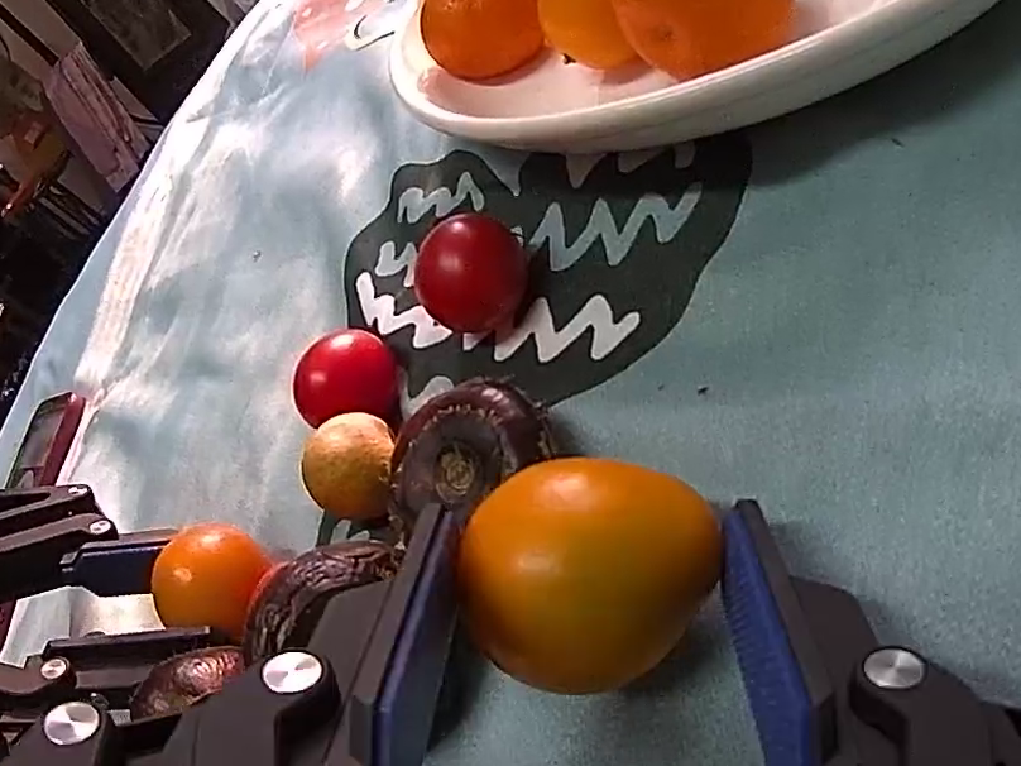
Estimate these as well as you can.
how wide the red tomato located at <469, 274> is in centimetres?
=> ~3.0 centimeters
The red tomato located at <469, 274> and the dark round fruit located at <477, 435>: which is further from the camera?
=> the red tomato
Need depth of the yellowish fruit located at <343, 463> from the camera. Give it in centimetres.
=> ~17.8 centimeters
